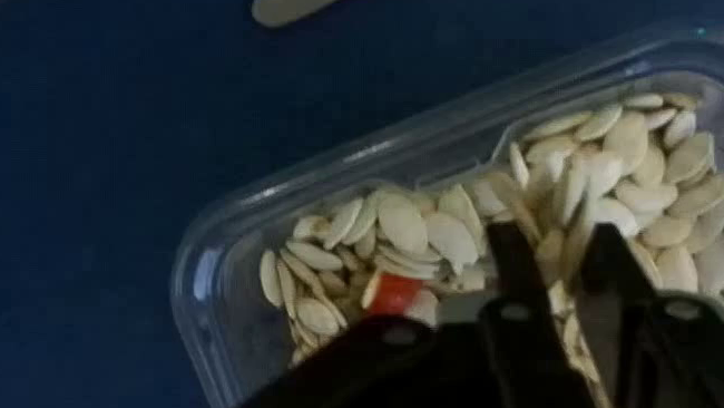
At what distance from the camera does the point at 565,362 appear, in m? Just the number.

0.108

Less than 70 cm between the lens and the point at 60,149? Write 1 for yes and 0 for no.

1

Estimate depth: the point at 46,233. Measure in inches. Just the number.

13.3

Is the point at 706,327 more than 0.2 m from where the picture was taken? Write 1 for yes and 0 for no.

0

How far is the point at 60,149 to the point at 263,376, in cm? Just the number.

12.6

